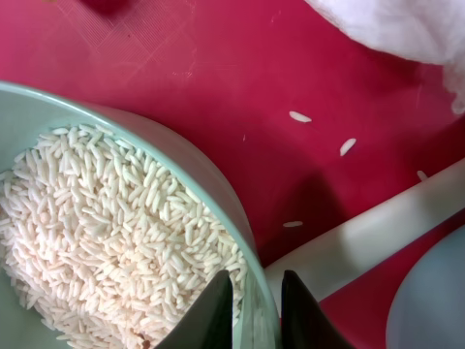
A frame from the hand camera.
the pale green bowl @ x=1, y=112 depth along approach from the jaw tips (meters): 0.010
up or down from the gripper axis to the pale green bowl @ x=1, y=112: up
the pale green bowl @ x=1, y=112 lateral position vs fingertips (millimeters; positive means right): -67
